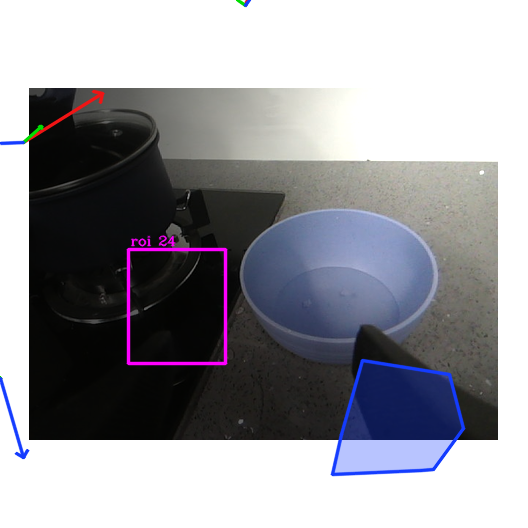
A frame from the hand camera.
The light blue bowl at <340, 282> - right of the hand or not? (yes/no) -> Yes
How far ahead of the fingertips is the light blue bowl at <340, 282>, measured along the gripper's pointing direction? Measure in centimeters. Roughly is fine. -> 21
